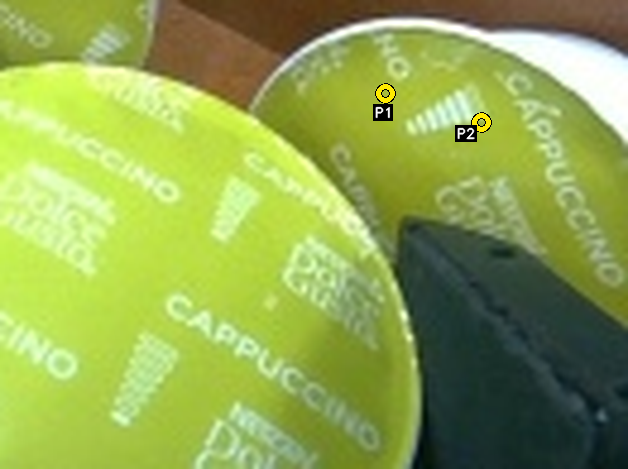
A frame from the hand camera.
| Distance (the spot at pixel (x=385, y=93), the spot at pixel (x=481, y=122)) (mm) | 10 |
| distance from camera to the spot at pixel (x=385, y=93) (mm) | 111 |
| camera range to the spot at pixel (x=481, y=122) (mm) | 108 |
